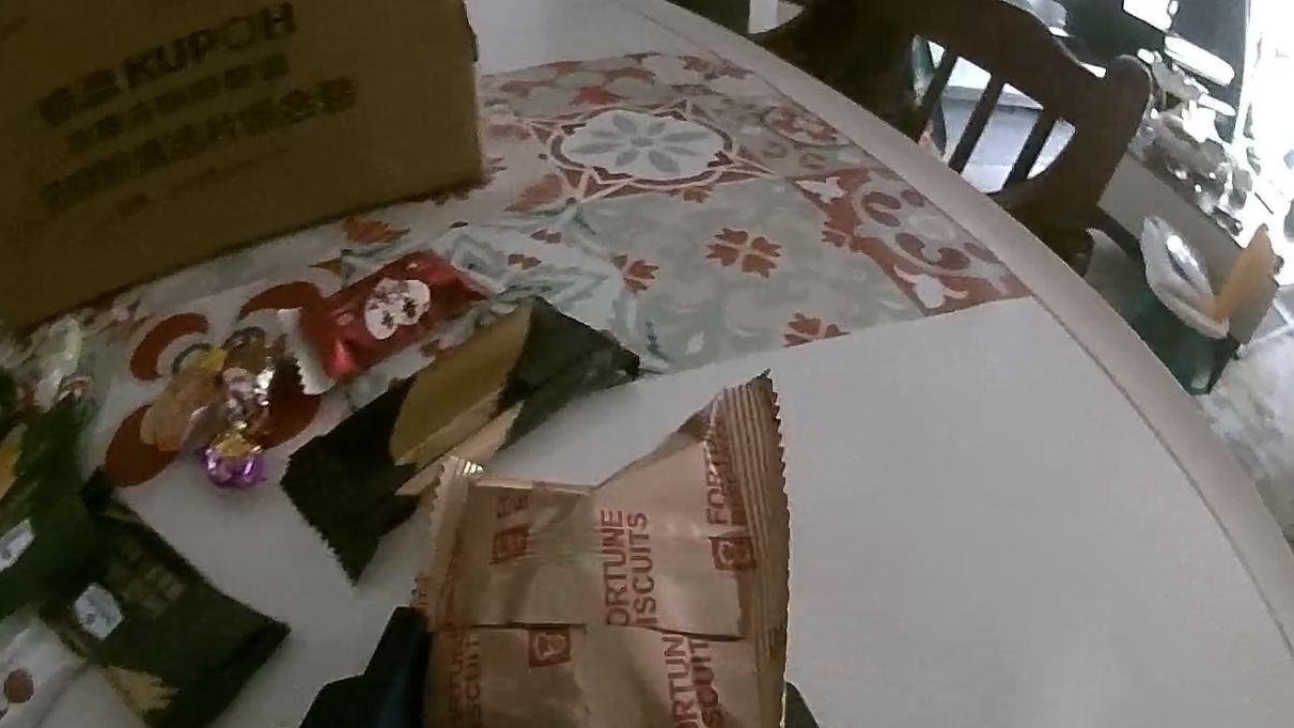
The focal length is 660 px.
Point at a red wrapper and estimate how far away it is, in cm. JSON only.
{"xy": [390, 309], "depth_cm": 18.0}
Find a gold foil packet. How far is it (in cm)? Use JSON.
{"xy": [610, 628], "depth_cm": 8.3}
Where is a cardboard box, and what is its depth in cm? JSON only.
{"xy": [242, 59], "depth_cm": 18.0}
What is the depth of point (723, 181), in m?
0.250
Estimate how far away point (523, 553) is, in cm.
9.6
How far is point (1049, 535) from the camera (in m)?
0.135
